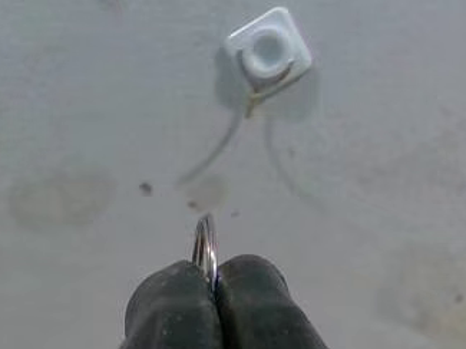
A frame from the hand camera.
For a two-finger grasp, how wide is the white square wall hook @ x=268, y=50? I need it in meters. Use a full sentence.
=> The white square wall hook @ x=268, y=50 has a width of 0.042 meters.
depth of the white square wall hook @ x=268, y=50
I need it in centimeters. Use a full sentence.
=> Looking through the camera, the white square wall hook @ x=268, y=50 is about 35.3 centimeters away.
